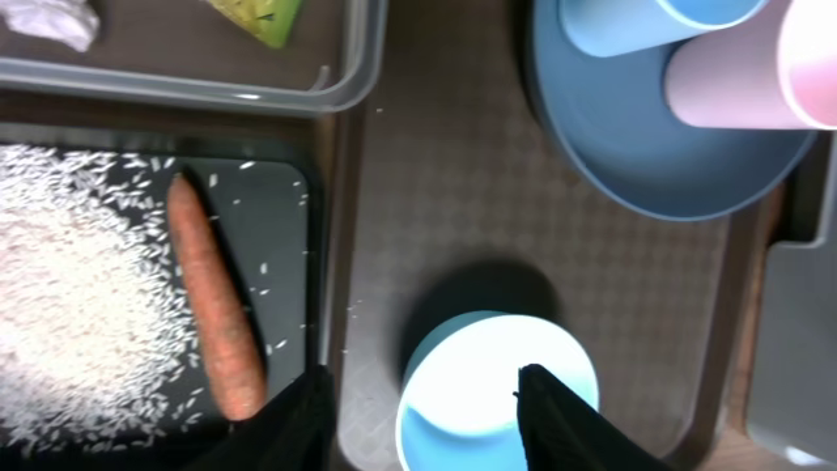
Which side would I find the rice seen at (79, 308) on relative to my fingers, left or right?
Options: left | right
=> left
Is the carrot seen at (215, 312) less than 4 inches from where the fingers end?
Options: No | Yes
=> No
